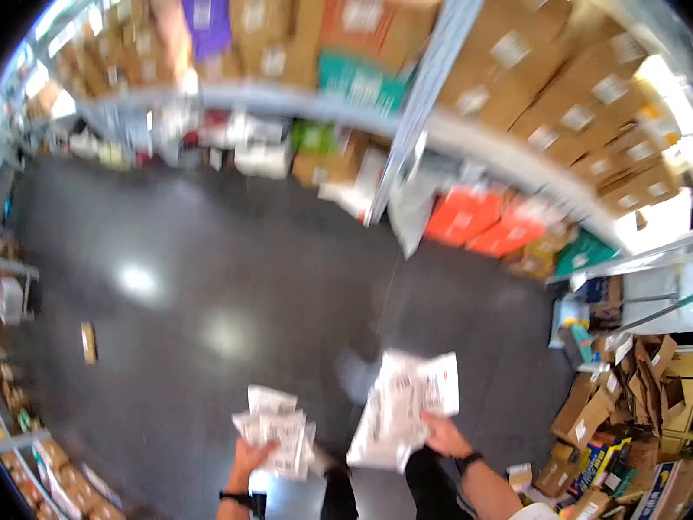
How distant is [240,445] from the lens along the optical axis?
1.463ft

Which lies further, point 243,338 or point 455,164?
point 243,338

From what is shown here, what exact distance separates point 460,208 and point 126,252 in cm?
183.8

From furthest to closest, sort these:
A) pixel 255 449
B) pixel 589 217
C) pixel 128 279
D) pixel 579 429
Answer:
1. pixel 128 279
2. pixel 579 429
3. pixel 589 217
4. pixel 255 449

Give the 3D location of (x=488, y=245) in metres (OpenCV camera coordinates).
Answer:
(0.586, -0.066, 0.996)

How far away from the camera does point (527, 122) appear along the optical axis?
451 mm

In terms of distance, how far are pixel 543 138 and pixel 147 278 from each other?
5.846 ft

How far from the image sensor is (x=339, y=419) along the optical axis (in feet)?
3.140

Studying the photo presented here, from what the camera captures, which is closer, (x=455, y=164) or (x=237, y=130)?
(x=455, y=164)

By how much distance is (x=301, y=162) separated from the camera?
3.482 ft

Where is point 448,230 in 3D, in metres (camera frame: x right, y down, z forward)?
(0.404, -0.120, 1.000)

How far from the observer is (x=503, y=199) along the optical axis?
756 mm

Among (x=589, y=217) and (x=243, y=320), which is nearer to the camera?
(x=589, y=217)

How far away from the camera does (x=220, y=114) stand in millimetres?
829

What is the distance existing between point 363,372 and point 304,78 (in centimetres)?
101.1

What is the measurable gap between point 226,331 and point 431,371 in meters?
0.888

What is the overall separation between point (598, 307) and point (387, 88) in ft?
4.758

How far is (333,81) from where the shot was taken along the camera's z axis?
480 mm

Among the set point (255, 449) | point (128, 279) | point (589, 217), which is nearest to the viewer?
point (255, 449)

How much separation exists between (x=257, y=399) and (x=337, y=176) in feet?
2.792

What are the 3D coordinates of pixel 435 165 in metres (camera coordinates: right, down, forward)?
(0.245, -0.267, 0.682)

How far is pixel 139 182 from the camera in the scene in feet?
3.885

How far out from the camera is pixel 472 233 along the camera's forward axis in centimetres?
96.1
